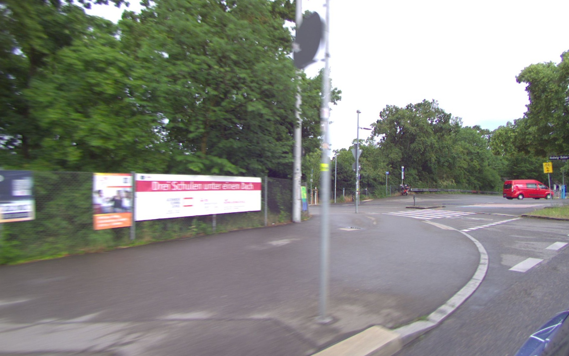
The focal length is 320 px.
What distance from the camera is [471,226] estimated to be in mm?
11504

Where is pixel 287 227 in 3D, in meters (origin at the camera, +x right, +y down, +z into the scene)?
(0.10, 1.49, 9.85)

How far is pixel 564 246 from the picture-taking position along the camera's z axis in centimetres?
769

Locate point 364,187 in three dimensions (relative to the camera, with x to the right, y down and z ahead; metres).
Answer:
(9.84, 1.09, 38.87)

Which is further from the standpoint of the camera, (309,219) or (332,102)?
(309,219)

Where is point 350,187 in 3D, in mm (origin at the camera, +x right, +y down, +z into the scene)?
(8025, 1163, 38456)

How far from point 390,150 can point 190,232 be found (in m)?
43.6

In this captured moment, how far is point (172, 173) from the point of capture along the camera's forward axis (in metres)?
8.41

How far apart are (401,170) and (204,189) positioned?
38.8 meters

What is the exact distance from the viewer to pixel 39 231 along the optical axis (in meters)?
7.02

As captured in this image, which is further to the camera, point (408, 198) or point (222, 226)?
point (408, 198)

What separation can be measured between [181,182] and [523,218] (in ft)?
49.6

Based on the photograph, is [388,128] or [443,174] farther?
[443,174]

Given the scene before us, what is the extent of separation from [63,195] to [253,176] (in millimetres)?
4825

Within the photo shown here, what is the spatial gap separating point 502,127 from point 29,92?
26.0 meters

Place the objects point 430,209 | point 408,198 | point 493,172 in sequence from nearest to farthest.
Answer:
point 430,209, point 408,198, point 493,172

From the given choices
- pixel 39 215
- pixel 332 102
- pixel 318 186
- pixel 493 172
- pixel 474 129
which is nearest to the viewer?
pixel 332 102

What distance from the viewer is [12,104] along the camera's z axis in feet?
28.6

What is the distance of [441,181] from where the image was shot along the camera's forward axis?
4916cm

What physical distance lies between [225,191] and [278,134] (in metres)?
4.49

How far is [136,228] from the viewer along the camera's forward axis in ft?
23.1

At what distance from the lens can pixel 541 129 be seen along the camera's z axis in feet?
71.1

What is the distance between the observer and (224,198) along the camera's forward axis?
29.2 feet
